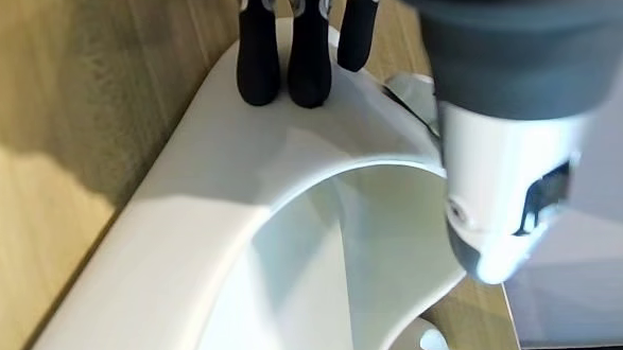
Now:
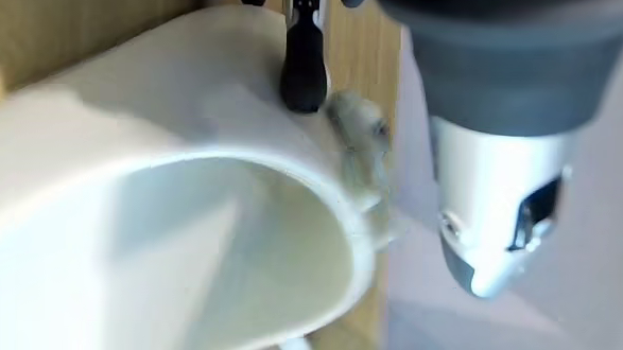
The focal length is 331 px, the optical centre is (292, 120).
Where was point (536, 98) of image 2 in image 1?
on the gripper
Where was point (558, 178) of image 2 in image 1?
on the gripper
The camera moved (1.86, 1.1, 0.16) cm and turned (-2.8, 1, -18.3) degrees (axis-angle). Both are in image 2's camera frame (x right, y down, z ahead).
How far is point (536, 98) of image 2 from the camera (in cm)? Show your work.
Match in image 1: it moves with the camera, so can't triangulate
Depth ≈ 5.9 cm
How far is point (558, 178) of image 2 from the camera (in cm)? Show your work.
Match in image 1: it moves with the camera, so can't triangulate
Depth ≈ 7.1 cm
